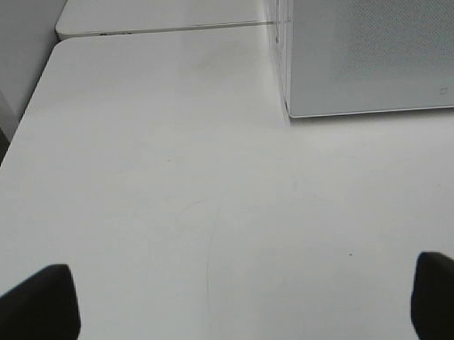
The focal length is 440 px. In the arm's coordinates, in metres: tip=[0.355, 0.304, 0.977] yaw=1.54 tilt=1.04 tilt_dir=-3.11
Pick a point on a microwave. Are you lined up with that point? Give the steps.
Microwave: pixel (352, 56)
Spot straight below the gripper: below the picture
Offset right in the picture ≈ 0.098 m
Offset up in the picture ≈ 0.338 m
Picture right, in the arm's axes = (cos(yaw), sin(yaw)) = (cos(1.54), sin(1.54)) = (0.031, 1.000)
Picture up, in the arm's axes = (-sin(yaw), cos(yaw)) = (-1.000, 0.031)
Move = offset right × picture right + offset up × picture up = 0.098 × (0.031, 1.000) + 0.338 × (-1.000, 0.031) = (-0.335, 0.108) m
New position = tip + move = (0.355, 0.304) + (-0.335, 0.108) = (0.020, 0.412) m
Distance to move = √((-0.335)² + 0.108²) = 0.352 m
Lined up (within 0.02 m)? 0.352 ≥ 0.02, so no
